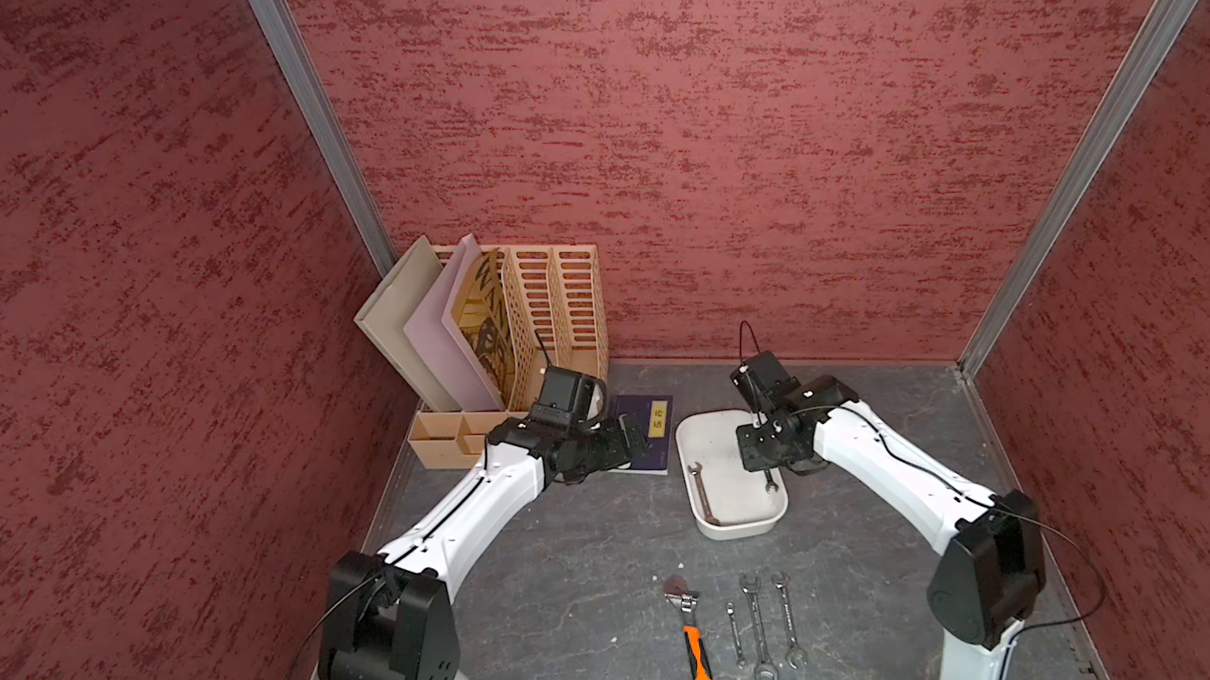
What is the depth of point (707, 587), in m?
0.919
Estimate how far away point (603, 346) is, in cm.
124.6
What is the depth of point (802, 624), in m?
0.879
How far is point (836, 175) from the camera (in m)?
0.936
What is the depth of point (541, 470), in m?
0.601
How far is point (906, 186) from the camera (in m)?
0.953
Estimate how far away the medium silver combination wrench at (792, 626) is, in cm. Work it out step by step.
Physical size ≈ 13.5 cm
Opposite edges: (784, 581), (799, 670)
Size in the image = √((799 − 784)² + (670 − 581)²) = 90 px
Focal length ≈ 560 px
Depth = focal length × physical size / size in the image = 560 × 13.5 / 90 = 84.0 cm
